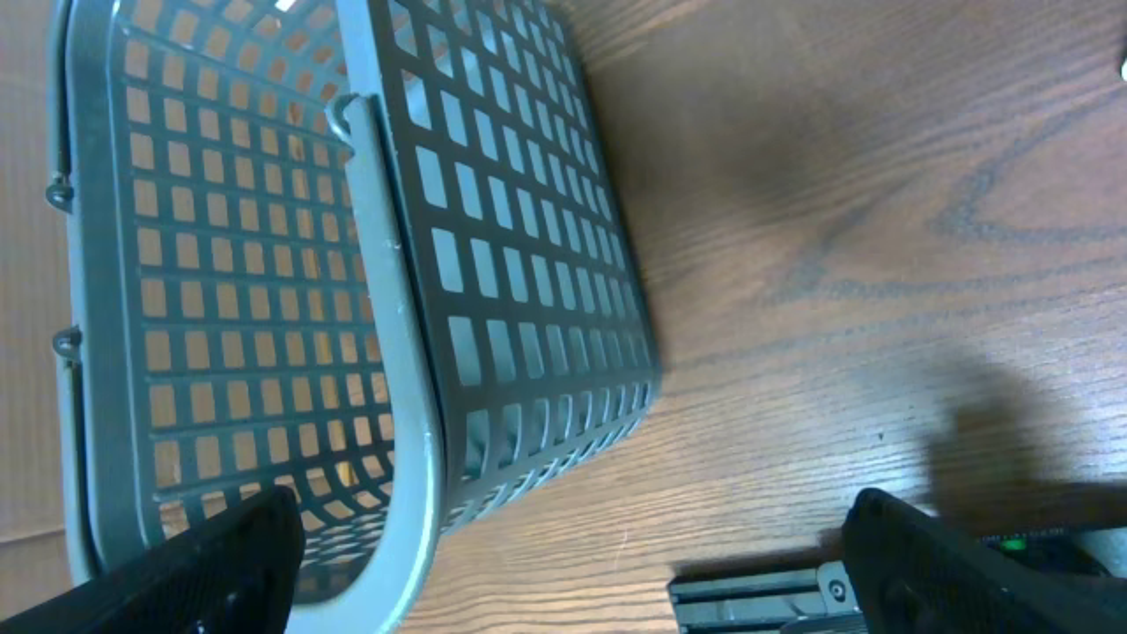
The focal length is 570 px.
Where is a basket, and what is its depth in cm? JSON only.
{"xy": [307, 252], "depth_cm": 40.6}
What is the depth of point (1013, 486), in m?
0.305
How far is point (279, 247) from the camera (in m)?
0.383
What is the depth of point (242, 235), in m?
0.360
